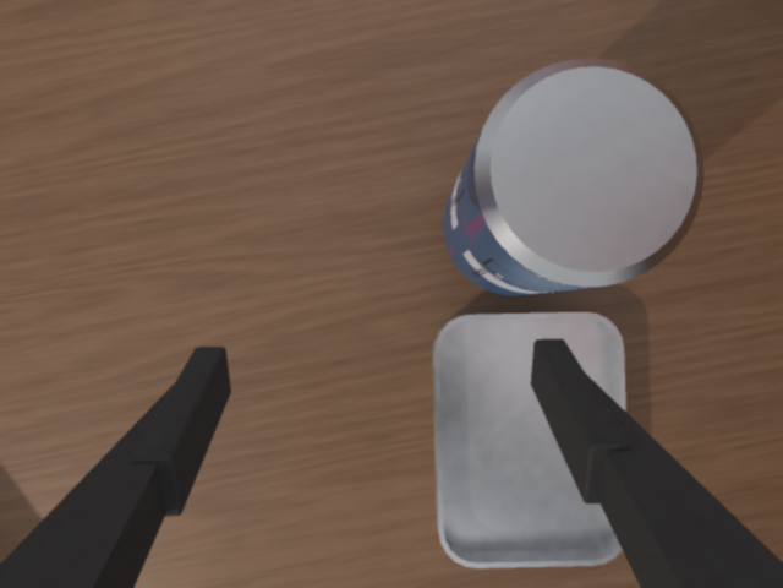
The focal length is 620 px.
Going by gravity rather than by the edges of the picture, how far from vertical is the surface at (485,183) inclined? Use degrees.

46°.

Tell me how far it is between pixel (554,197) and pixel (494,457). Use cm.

15.7 cm.

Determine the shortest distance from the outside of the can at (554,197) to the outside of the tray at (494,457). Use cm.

0.8 cm.

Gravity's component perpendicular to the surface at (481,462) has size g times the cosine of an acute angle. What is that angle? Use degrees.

0°.

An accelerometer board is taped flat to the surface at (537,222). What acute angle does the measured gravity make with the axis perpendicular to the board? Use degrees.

0°.

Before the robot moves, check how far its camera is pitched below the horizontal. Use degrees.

89°.

